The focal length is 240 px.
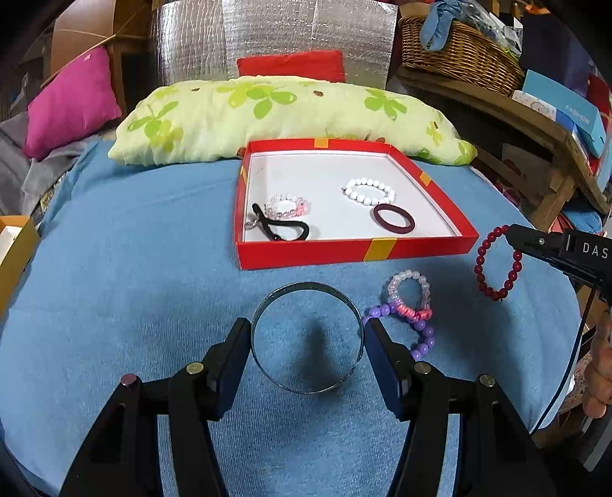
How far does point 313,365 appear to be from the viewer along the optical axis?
0.151m

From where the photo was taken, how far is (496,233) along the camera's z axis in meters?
0.158

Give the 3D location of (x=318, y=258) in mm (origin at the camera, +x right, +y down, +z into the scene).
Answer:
(11, -4, 203)

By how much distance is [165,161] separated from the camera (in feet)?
1.140

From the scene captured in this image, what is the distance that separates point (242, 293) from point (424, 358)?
0.508 feet

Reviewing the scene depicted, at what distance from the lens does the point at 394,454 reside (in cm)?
10.9

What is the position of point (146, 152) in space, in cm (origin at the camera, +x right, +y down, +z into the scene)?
(-28.3, -19.6, 31.3)

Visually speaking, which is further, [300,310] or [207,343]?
[300,310]

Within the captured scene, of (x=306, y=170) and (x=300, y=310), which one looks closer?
(x=300, y=310)

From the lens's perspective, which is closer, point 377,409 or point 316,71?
point 377,409

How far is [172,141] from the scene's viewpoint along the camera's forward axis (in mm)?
315

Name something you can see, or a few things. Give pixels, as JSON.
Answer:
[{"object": "blue cable", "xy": [570, 367]}]

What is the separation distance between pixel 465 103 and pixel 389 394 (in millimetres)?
812

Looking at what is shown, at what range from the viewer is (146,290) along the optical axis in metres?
0.181

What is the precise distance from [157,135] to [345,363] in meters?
0.430

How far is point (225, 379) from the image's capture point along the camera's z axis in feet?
0.237

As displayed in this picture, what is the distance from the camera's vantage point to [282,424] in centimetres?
12.4

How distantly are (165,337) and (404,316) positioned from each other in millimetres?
191
